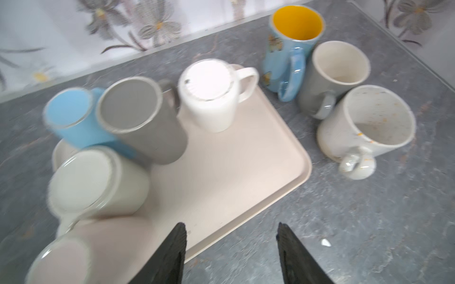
Q: If you average the pixel positions of the white mug at x=368, y=126 and the light-blue mug at x=68, y=113, is the result to the right or left of the white mug at x=368, y=126?
A: left
B: right
A: A
Q: Were the wrist camera rolled upside down about its lens axis, would the grey mug at x=138, y=107 show up to the left or right of the light-blue mug at x=68, y=113?
A: right
B: left
A: B
Q: Does moving the grey mug at x=138, y=107 leftward, as the camera sees it, eat into the gap between it and the white mug at x=368, y=126?
A: no
B: yes
A: A
